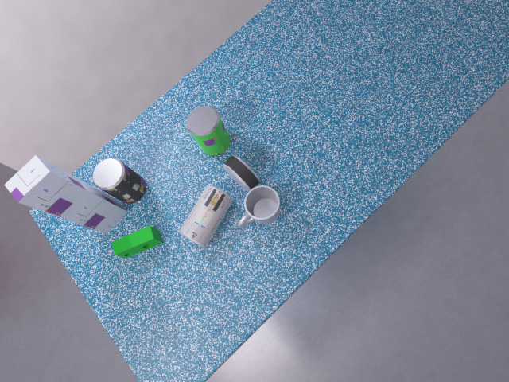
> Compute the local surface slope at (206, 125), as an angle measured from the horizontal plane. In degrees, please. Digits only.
0
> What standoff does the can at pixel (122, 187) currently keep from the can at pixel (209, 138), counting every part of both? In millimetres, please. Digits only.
157
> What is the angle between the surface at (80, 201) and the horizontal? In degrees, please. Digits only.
90
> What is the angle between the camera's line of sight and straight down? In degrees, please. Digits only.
21
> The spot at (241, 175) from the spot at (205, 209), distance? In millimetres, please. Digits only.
103
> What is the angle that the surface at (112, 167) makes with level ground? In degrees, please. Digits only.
0
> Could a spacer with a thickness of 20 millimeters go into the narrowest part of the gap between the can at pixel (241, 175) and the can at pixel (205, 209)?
yes
